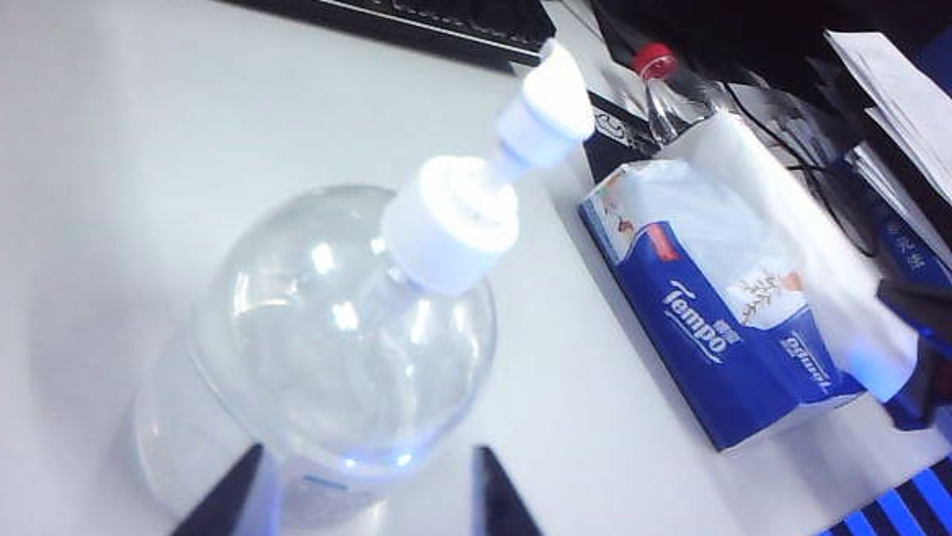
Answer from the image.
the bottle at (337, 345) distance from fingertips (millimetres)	91
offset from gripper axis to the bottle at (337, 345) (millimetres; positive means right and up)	[-18, -50]
